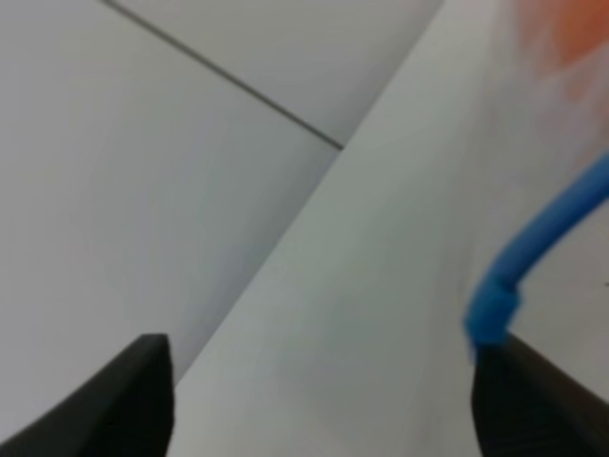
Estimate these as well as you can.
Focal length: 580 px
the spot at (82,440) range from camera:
8.2 cm
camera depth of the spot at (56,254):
51.6 cm
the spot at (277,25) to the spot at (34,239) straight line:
28.0 cm
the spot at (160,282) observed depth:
55.4 cm
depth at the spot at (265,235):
56.8 cm
